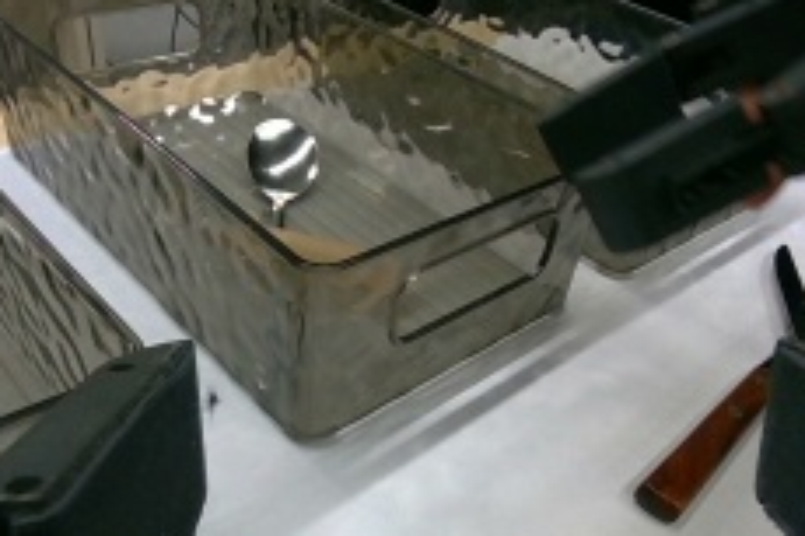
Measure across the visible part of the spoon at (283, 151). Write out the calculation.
Physical span ≈ 4.1 cm
Edge pixels: (283, 120), (283, 204)
Span in pixels = 204 - 120 = 84 px
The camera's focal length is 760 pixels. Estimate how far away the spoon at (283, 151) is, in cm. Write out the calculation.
Depth = focal length · physical span / span in pixels = 760 · 4.1 / 84 = 37.1 cm
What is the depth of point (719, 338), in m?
0.344
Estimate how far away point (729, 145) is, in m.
0.174
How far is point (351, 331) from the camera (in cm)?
24.0
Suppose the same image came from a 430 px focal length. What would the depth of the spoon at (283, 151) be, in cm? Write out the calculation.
Depth = focal length · physical span / span in pixels = 430 · 4.1 / 84 = 21.0 cm
